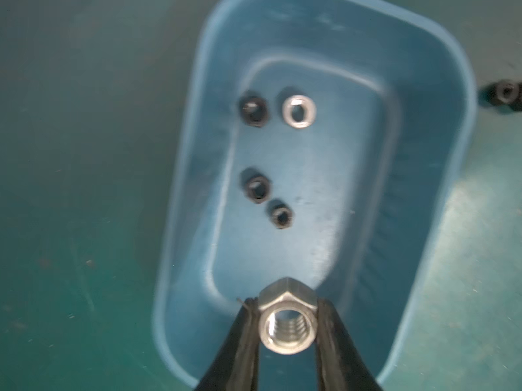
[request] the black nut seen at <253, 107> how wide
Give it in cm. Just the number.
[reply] 2.1
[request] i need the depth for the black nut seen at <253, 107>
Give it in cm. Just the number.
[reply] 17.7
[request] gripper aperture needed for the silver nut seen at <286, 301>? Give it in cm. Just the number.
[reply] 2.1
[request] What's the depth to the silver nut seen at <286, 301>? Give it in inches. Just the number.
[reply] 3.3
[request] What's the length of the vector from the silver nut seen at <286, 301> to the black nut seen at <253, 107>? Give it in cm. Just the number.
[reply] 14.0
